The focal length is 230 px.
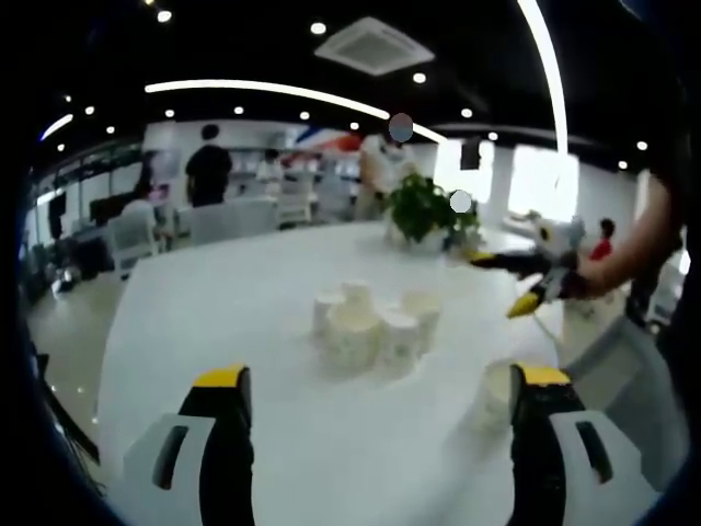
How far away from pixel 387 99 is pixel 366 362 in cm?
489.5

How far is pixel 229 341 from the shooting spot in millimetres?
331

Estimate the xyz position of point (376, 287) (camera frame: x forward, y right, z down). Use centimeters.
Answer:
(59.1, 0.8, 4.6)

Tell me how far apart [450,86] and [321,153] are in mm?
3437

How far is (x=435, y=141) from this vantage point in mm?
5482

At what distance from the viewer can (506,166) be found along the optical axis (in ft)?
14.218

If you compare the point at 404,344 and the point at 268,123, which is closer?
the point at 404,344

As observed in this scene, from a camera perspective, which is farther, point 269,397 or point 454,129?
point 454,129

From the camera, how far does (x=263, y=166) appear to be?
14.024 ft

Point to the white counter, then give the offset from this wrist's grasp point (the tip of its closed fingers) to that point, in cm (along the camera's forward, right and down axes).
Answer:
(219,329), offset (23.0, -28.2, 6.0)

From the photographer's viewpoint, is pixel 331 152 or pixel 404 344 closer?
pixel 404 344

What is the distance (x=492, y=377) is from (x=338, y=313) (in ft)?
0.707

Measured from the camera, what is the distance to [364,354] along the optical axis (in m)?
0.312

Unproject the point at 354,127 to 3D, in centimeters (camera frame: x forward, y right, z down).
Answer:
(543.3, -50.8, -379.4)

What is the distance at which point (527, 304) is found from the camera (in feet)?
0.824

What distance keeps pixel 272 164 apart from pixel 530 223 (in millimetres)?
5189

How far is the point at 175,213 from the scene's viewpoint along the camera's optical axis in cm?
169.9

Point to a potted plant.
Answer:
(427, 208)

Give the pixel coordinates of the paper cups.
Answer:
(372, 323)

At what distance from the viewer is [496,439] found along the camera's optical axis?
0.198m
